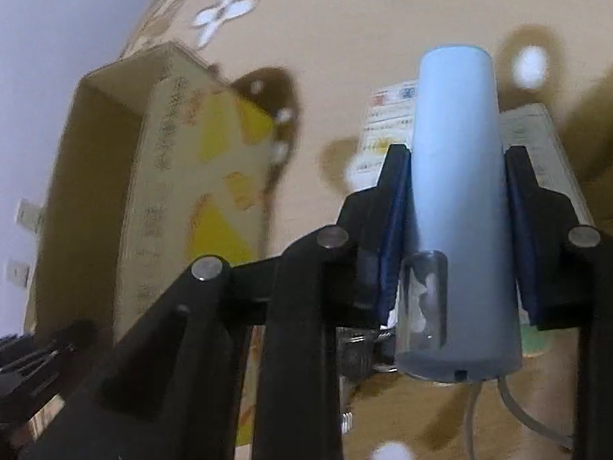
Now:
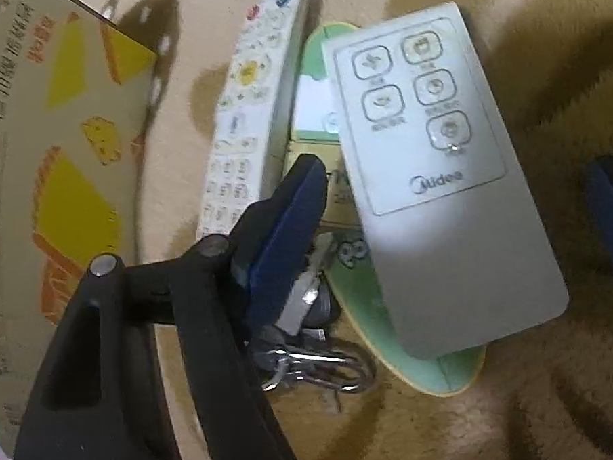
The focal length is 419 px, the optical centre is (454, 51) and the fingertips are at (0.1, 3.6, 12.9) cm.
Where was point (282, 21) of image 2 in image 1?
[412, 110]
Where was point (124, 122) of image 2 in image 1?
[255, 176]
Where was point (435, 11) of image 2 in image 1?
[527, 110]
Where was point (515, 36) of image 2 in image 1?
[574, 124]
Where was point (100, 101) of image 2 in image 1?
[237, 159]
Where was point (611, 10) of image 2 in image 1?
out of view
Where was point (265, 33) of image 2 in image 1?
[395, 117]
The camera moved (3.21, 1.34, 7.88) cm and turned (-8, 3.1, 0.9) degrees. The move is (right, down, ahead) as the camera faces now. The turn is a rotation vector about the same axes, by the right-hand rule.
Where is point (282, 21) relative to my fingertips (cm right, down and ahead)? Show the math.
Same point in image 1: (412, 110)
Lens distortion: too large to triangulate
Estimated depth ≈ 16.0 cm
Right of the camera ≈ -7.0 cm
Down from the camera ≈ -1.2 cm
From the fingertips = (right, down, depth) - fingertips = (-7.0, -1.2, 16.0) - (0.1, 3.6, 12.9) = (-7.1, -4.8, 3.1) cm
Would the fingertips close on that exact spot? no
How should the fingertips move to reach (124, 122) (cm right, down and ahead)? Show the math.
Same point in image 1: (255, 176)
Lens distortion: too large to triangulate
Estimated depth ≈ 17.1 cm
Right of the camera ≈ -17.8 cm
Down from the camera ≈ 3.8 cm
From the fingertips = (right, down, depth) - fingertips = (-17.8, 3.8, 17.1) - (0.1, 3.6, 12.9) = (-17.9, 0.2, 4.2) cm
Would the fingertips close on that exact spot? no
